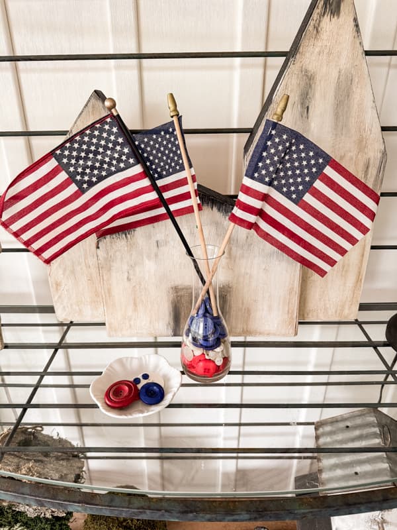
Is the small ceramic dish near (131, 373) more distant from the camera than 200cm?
No.

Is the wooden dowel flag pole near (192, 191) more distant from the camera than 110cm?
No.

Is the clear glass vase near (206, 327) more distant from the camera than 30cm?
Yes.

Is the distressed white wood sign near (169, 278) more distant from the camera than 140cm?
No.

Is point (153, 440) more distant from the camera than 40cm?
Yes.

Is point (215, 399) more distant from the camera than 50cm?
Yes.

